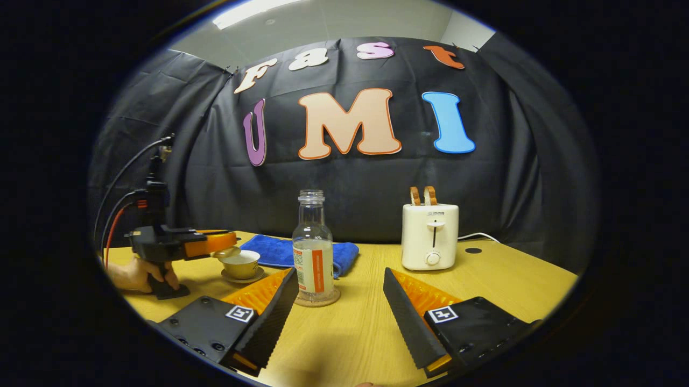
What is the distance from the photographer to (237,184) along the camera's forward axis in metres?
0.674

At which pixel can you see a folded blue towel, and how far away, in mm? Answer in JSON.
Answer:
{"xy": [274, 250], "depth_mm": 427}

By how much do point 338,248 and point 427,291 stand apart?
0.375 meters

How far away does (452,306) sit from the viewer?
6.2cm

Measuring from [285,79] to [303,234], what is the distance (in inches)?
34.68

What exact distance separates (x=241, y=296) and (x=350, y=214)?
1.745 ft

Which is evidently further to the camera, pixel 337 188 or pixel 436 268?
pixel 337 188

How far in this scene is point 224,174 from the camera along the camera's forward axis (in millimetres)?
654

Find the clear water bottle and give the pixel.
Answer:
[312,252]

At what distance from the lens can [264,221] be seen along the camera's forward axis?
0.698 metres

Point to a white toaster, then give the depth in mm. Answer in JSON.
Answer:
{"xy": [429, 236], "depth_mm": 324}

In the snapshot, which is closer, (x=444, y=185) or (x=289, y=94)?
(x=444, y=185)

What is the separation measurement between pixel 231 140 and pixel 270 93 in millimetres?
333

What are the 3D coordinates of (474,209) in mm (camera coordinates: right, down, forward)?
(466, 47, 488)

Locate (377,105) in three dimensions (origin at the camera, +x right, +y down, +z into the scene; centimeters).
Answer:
(12.1, -38.8, 53.9)

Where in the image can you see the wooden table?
[511, 279]

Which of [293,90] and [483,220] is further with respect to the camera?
[293,90]

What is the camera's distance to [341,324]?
18.0 cm

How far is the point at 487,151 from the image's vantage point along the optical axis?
451 millimetres

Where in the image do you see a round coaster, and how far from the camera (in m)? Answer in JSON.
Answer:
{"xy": [317, 301], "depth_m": 0.237}

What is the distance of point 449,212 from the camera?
0.311 meters

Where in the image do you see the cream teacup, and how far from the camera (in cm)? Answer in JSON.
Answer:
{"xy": [240, 264], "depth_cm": 25.5}

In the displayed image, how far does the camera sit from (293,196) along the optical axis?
0.646 m
